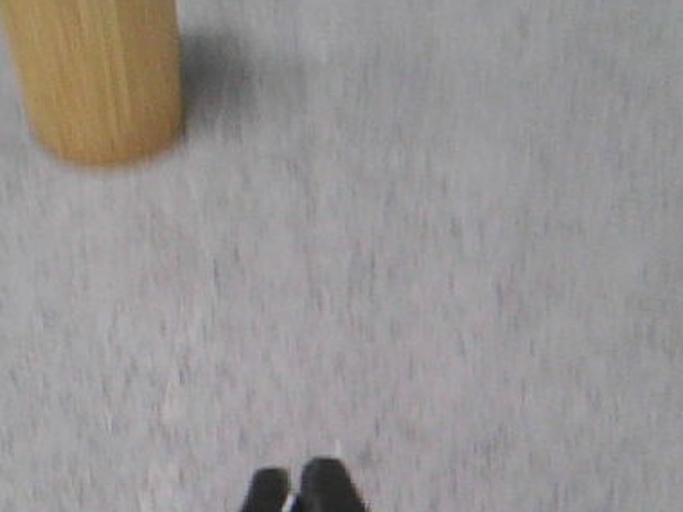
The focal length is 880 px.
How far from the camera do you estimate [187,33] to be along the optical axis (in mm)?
520

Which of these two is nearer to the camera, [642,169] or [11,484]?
[11,484]

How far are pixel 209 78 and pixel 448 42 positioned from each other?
145 mm

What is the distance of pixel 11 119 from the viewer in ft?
1.494

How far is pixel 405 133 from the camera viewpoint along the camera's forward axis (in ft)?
1.563

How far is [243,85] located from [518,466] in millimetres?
260

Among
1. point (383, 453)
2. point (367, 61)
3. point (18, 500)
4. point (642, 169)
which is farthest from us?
point (367, 61)

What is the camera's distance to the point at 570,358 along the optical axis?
1.255 ft

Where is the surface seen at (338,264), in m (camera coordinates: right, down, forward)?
(-0.001, 0.004, 0.409)

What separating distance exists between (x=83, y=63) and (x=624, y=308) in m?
0.262

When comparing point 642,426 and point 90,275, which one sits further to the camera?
point 90,275

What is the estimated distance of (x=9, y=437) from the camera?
334 mm

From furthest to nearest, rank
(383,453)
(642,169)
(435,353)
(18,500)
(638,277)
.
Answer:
(642,169) > (638,277) > (435,353) > (383,453) > (18,500)

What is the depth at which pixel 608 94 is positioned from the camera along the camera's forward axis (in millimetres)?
512

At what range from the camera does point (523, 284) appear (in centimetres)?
40.9

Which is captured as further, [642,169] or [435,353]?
[642,169]

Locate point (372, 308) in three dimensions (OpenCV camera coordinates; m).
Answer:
(0.014, 0.023, 0.393)

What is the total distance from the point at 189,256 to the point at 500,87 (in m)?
0.213

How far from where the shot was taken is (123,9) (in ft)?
1.222

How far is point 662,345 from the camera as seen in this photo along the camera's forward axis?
0.391 meters

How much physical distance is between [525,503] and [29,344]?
20.9 centimetres

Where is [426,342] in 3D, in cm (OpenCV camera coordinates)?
(3.7, 3.7, 38.2)

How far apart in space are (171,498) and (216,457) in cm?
2.4
